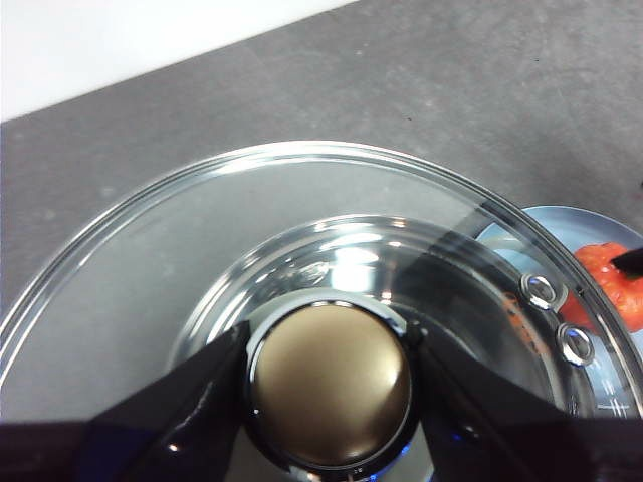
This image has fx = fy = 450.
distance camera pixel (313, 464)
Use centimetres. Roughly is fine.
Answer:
Somewhere near 10 centimetres.
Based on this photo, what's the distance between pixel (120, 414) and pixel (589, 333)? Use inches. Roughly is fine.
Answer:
Straight line: 6 inches.
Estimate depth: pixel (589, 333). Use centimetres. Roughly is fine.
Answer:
Close to 17 centimetres.
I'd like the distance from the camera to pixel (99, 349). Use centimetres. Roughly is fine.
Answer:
The camera is 35 centimetres from pixel (99, 349).
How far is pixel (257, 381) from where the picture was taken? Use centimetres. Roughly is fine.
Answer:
Roughly 10 centimetres.
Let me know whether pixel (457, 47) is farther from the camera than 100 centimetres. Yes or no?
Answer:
no
